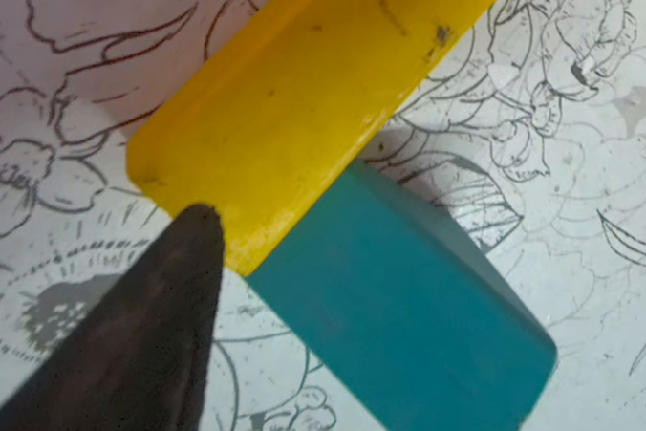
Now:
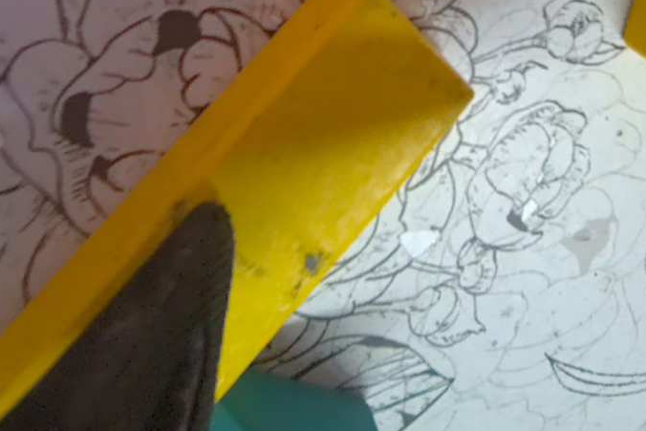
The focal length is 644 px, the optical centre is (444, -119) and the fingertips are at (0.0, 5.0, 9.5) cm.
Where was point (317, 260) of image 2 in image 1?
[444, 32]
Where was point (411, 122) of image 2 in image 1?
out of view
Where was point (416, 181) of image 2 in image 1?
[503, 16]
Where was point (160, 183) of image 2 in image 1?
out of view
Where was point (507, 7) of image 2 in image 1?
out of view
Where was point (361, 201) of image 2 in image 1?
out of view
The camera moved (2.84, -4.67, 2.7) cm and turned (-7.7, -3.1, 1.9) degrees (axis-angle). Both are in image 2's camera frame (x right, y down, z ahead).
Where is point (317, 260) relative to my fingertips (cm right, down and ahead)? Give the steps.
Match in image 1: (444, 32)
Lens distortion: small
With the camera's turn undone = (444, 32) rotated by (7.7, 3.1, -1.9) degrees = (482, -58)
Parallax in y = -58 - 260 = -318 px
Pixels from centre = -58 - (-119) = 61 px
Depth = (focal length · move down - pixels from centre · move ahead) / parallax = (644 · (-4.67) - 61 · 2.7) / (-318) = (-3007.48 - 164.7) / (-318) = -3172.18 / (-318) = 10.0 cm
Right of the camera ≈ -2.0 cm
Down from the camera ≈ 5.5 cm
From the fingertips = (right, down, depth) - fingertips = (-2.0, 5.5, 10.0) - (0.0, 5.0, 9.5) = (-2.0, 0.5, 0.5) cm
Would the fingertips close on that exact spot? yes
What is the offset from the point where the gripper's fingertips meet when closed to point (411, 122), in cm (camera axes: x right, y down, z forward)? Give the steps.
Match in image 1: out of view, so can't triangulate
Depth by eye ≈ 10.7 cm
Right of the camera ≈ -0.5 cm
Down from the camera ≈ 3.8 cm
From the fingertips = (right, down, depth) - fingertips = (-0.5, 3.8, 10.7) - (0.0, 5.0, 9.5) = (-0.5, -1.2, 1.2) cm
Would the fingertips close on that exact spot? no
